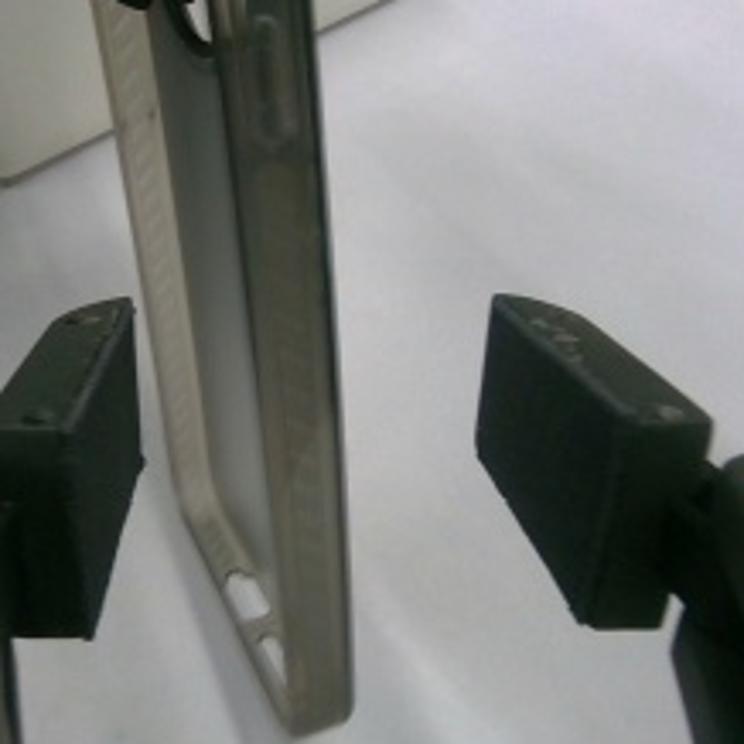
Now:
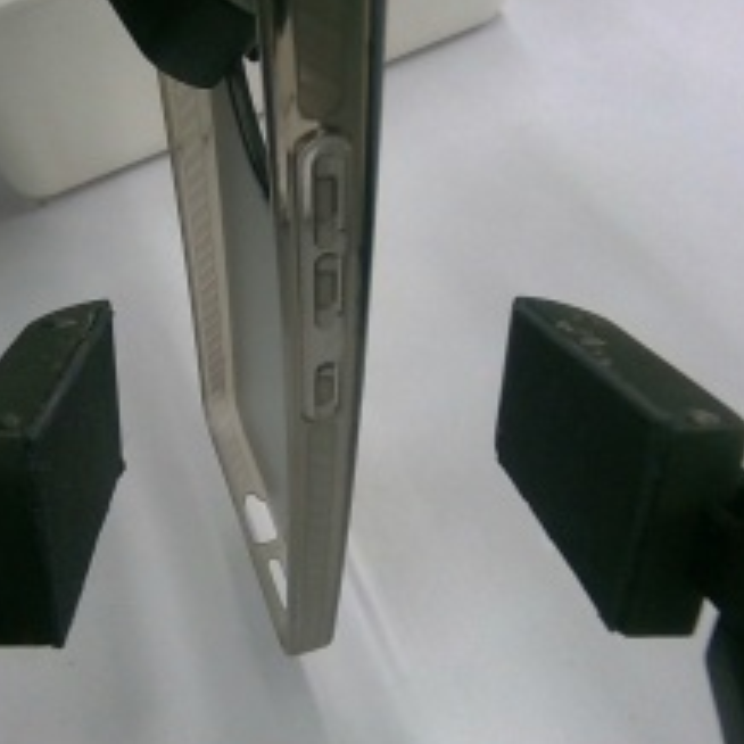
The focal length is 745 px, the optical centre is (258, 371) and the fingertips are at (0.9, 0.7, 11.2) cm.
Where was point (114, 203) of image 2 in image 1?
[77, 178]
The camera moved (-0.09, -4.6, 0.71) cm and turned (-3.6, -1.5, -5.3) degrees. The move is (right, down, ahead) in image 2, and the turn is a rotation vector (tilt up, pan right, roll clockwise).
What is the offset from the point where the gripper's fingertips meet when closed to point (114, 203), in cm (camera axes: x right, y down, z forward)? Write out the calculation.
Match in image 1: (77, 178)
Lens distortion: small
Corrected for the turn = (77, 178) rotated by (3.6, 1.5, 5.3) degrees = (115, 113)
Disparity in y = 113 − 203 = -90 px
Pixels from centre = 113 − 371 = -258 px
Depth = (focal length × move down − pixels from centre × move ahead) / disparity = (745 × (-4.6) − (-258) × 0.71) / (-90) = (-3427 − (-183.18)) / (-90) = -3243.82 / (-90) = 36.0 cm
Right of the camera = (x − centre x) × depth / focal length = (114 − 258) × 36.0 / 745 = -7.0 cm
Down from the camera = (y − centre y) × depth / focal length = (203 − 371) × 36.0 / 745 = -8.1 cm
From the fingertips = (right, down, depth) − fingertips = (-7.0, -8.1, 36.0) − (0.9, 0.7, 11.2) = (-7.9, -8.8, 24.8) cm
Between the fingers? no
